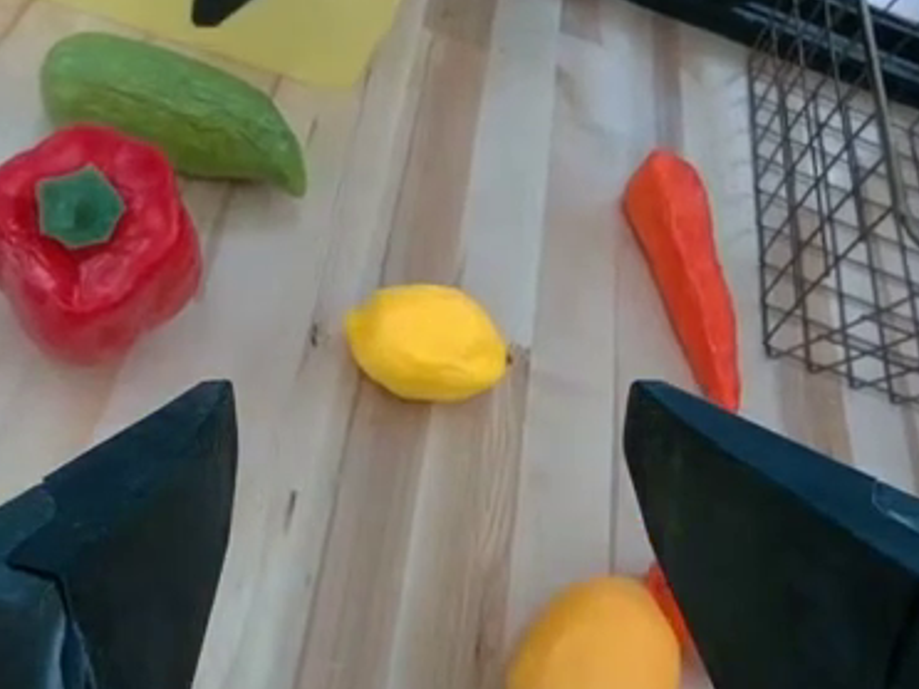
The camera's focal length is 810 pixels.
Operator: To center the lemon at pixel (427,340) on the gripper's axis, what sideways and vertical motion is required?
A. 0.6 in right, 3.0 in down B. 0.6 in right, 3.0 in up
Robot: A.
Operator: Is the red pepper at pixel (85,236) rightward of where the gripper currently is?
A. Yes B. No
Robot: B.
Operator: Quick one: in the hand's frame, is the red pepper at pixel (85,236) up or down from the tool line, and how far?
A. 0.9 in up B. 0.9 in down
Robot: B.
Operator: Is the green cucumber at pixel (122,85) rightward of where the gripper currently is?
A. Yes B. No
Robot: B.
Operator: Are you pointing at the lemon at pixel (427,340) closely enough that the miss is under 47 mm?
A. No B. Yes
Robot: A.
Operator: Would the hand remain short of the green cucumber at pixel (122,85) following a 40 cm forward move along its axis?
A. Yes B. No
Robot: B.
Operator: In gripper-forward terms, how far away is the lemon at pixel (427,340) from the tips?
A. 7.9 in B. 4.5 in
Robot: A.
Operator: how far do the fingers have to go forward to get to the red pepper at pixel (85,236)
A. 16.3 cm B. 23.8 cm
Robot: A.
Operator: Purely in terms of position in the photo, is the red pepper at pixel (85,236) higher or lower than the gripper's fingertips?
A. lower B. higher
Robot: B.
